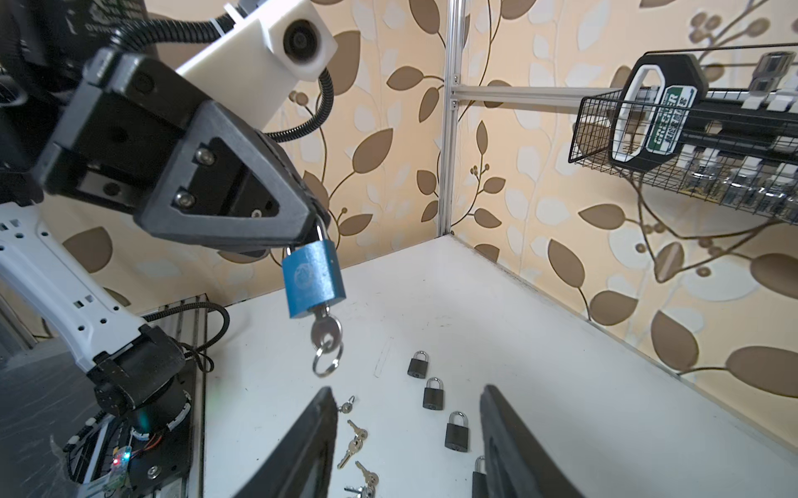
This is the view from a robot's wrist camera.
The straight-line distance between the gripper tips and the blue padlock at column 314, row 279 is 55 millimetres.
The gap between the jaw tips and the key at column 327, row 330 is about 39 millimetres.
